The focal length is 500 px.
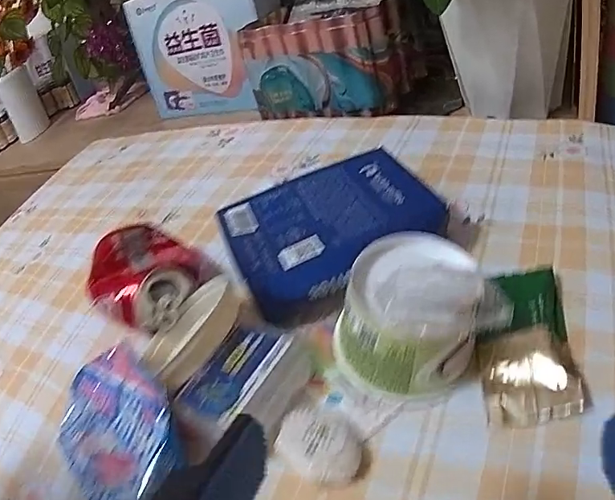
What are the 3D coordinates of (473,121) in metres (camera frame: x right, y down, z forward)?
(0.178, -0.145, 0.516)

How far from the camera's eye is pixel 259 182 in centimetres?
51.4

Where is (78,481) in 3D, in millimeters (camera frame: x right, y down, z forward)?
(-150, 133, 257)

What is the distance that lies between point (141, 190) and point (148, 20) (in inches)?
14.44

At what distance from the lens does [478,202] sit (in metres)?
0.394

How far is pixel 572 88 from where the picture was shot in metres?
0.518

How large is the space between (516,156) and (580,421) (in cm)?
29.0

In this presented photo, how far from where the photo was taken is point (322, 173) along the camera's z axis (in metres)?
0.411

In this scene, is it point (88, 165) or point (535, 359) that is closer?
point (535, 359)

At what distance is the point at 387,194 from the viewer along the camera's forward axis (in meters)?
0.361

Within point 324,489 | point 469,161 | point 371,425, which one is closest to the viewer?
point 324,489

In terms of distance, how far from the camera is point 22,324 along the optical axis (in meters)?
0.443

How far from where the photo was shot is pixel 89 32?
101.5 centimetres

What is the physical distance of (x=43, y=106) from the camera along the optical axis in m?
1.210

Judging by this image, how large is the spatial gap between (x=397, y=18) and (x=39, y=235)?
1.753 ft

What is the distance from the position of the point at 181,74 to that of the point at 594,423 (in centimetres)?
79.4

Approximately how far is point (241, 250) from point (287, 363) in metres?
0.102

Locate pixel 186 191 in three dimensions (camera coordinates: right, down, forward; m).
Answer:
(-0.137, -0.065, 0.544)

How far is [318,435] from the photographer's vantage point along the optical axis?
0.251 metres

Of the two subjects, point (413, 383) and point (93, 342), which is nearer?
point (413, 383)

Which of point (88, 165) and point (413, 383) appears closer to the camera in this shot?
point (413, 383)

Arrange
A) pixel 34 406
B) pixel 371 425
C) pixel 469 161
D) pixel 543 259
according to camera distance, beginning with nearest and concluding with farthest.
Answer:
pixel 371 425
pixel 543 259
pixel 34 406
pixel 469 161

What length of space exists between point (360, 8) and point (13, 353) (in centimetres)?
59.9
